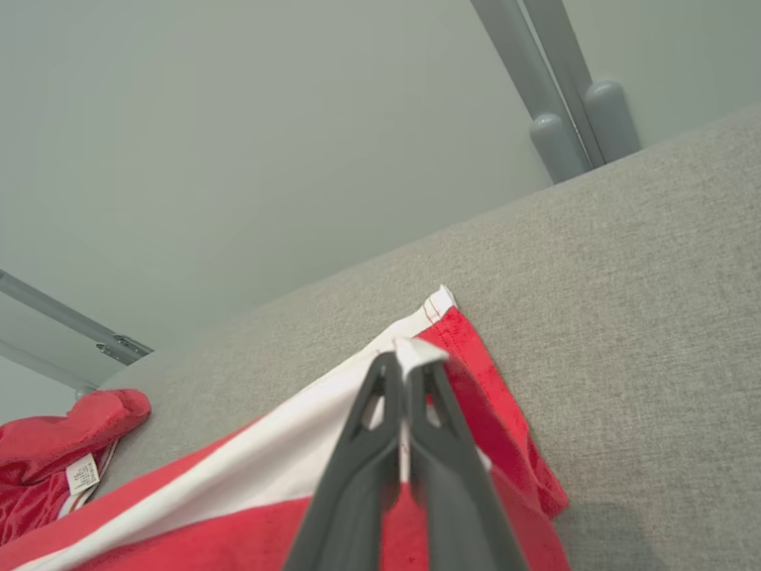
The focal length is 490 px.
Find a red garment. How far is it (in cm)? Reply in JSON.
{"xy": [9, 475], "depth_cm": 43.1}
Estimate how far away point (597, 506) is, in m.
0.182
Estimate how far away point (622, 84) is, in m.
0.528
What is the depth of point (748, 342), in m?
0.183
